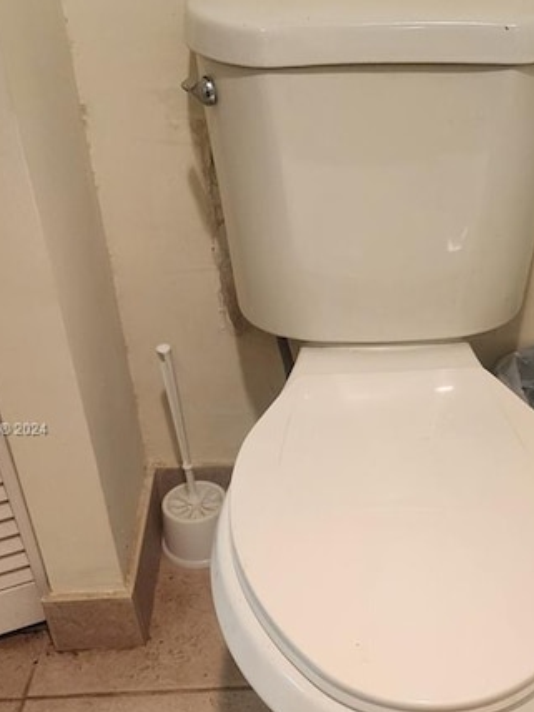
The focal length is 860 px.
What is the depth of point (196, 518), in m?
1.372
